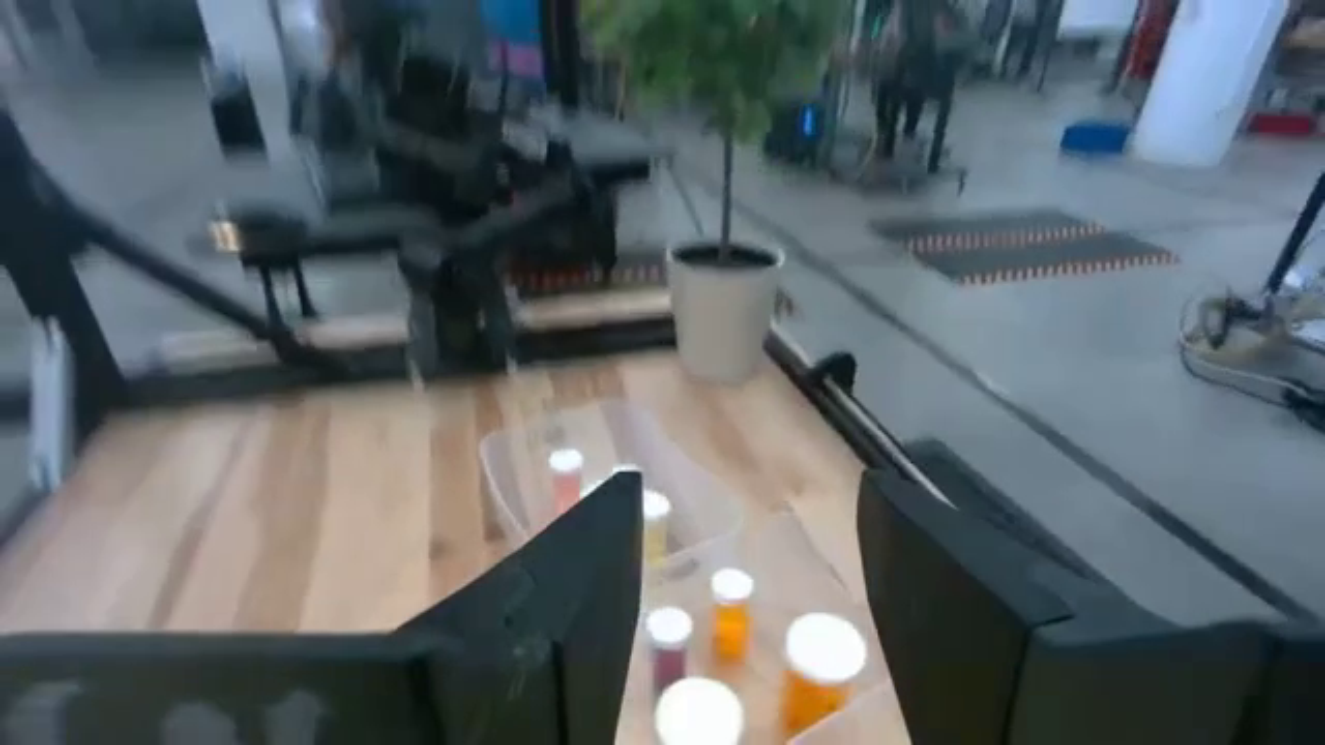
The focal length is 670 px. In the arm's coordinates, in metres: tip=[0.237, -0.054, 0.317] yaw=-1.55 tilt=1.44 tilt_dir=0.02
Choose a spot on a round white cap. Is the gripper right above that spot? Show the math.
Round white cap: pixel (733, 582)
Where the gripper would land: below the image
Gap right in the image ~ 0.039 m
Gap up in the image ~ 0.238 m
Image right, in the arm's axes = (cos(yaw), sin(yaw)) = (cos(-1.55), sin(-1.55)) = (0.021, -1.000)
Image up, in the arm's axes = (-sin(yaw), cos(yaw)) = (1.000, 0.021)
Move = gap right * image right + gap up * image up = 0.039 * (0.021, -1.000) + 0.238 * (1.000, 0.021) = (0.239, -0.034) m
Target = tip + move = (0.237, -0.054) + (0.239, -0.034) = (0.476, -0.088) m
Distance to move = sqrt(0.239**2 + (-0.034)**2) = 0.241 m
Lined up (within 0.02 m)? 0.241 >= 0.02, so no
